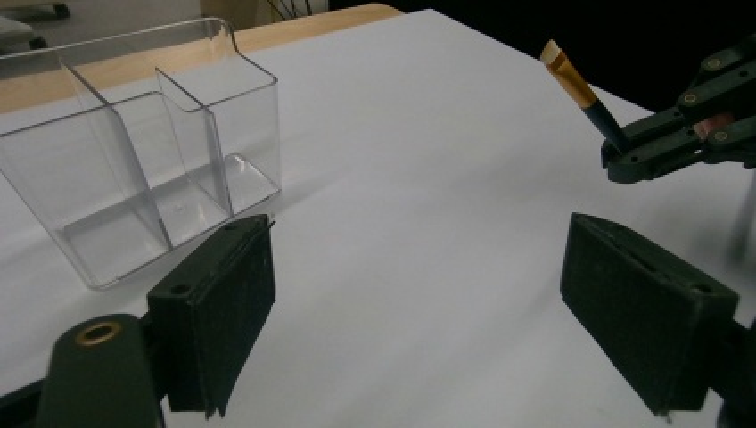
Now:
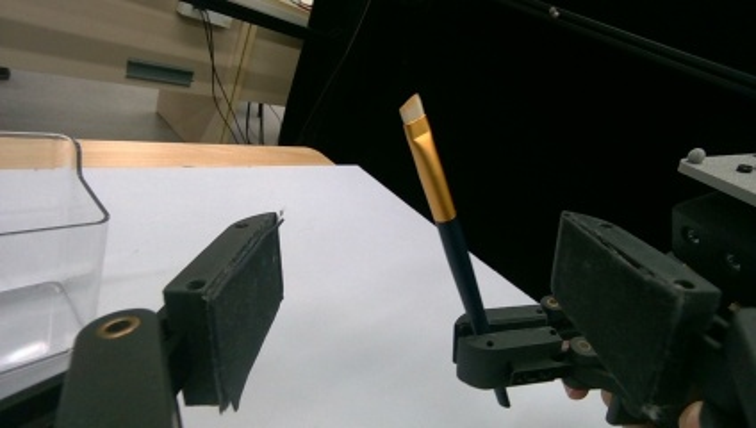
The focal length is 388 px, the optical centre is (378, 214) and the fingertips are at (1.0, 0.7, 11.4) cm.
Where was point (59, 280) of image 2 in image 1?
[238, 151]
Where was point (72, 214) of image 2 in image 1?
[237, 88]
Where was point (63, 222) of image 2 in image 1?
[230, 93]
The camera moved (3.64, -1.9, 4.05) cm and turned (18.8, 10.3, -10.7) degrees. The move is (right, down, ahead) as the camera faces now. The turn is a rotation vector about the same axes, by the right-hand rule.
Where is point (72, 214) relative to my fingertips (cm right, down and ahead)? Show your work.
Same point in image 1: (237, 88)
Lens distortion: small
Corrected for the turn = (237, 88) rotated by (-18.8, -10.3, 10.7) degrees = (179, 184)
Parallax in x = 179 - 72 = 107 px
Pixels from centre = 179 - 378 = -199 px
Depth = (focal length * move right - pixels from centre * move ahead) / parallax = (388 * 3.64 - (-199) * 4.05) / 107 = (1412.32 - (-805.95)) / 107 = 2218.27 / 107 = 20.7 cm
Right of the camera ~ -16.5 cm
Down from the camera ~ 0.0 cm
From the fingertips = (right, down, depth) - fingertips = (-16.5, 0.0, 20.7) - (1.0, 0.7, 11.4) = (-17.5, -0.7, 9.3) cm
Between the fingers? no
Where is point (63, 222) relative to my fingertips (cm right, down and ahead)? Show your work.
Same point in image 1: (230, 93)
Lens distortion: small
Corrected for the turn = (230, 93) rotated by (-18.8, -10.3, 10.7) degrees = (170, 187)
Parallax in x = 170 - 63 = 107 px
Pixels from centre = 170 - 378 = -208 px
Depth = (focal length * move right - pixels from centre * move ahead) / parallax = (388 * 3.64 - (-208) * 4.05) / 107 = (1412.32 - (-842.4)) / 107 = 2254.72 / 107 = 21.1 cm
Right of the camera ~ -17.4 cm
Down from the camera ~ 0.4 cm
From the fingertips = (right, down, depth) - fingertips = (-17.4, 0.4, 21.1) - (1.0, 0.7, 11.4) = (-18.4, -0.3, 9.7) cm
Between the fingers? no
